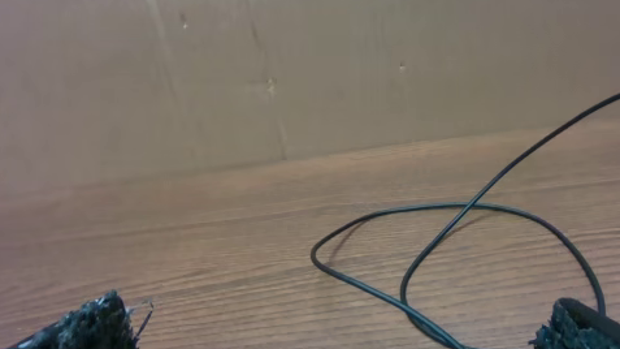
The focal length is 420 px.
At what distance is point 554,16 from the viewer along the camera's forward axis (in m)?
0.51

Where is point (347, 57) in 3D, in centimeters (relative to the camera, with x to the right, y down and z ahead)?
(5.3, -16.1, 57.8)

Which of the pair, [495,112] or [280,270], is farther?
[495,112]

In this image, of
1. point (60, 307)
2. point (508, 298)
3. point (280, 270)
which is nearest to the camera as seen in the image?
point (508, 298)

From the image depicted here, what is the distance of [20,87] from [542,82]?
2.556 ft

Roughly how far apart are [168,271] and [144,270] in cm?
3.2

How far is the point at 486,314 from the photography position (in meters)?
0.31

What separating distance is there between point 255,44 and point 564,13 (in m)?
0.41

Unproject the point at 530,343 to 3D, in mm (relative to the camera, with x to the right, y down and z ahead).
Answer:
(151, 115, 277)

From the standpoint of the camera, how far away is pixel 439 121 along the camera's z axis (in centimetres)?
59.1

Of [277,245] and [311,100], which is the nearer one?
[277,245]

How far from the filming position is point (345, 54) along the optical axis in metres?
0.58

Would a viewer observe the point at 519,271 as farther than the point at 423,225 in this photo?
No

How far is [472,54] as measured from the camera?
0.54 meters

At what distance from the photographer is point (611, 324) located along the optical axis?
7.4cm

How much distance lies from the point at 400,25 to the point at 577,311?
1.709 feet

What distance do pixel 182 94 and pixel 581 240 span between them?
0.55m

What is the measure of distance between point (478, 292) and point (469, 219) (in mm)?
104

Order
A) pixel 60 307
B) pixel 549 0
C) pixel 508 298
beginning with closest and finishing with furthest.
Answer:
pixel 508 298, pixel 60 307, pixel 549 0

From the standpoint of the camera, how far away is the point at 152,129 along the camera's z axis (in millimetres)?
680

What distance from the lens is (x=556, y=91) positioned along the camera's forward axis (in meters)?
0.54

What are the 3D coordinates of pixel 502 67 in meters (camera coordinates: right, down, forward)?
(0.260, -0.145, 0.544)

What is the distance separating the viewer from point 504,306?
1.013 feet
